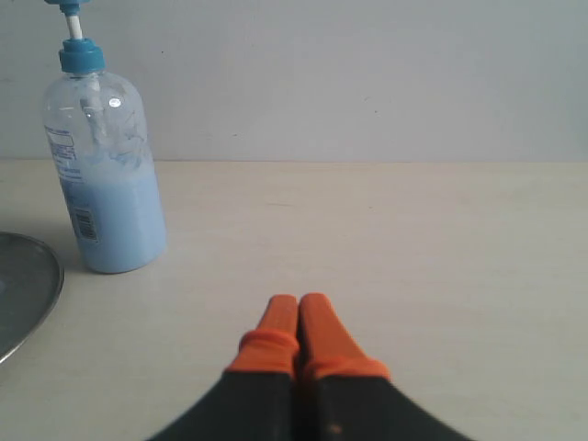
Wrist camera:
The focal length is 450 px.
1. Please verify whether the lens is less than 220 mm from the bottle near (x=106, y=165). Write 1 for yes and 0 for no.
0
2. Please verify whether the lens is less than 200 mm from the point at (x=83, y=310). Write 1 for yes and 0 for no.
0
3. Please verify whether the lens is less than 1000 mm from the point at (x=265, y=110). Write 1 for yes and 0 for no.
1
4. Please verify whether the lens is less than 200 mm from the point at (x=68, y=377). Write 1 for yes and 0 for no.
0
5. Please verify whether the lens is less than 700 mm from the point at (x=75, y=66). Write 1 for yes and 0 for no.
1
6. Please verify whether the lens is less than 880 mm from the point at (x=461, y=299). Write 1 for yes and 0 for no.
1
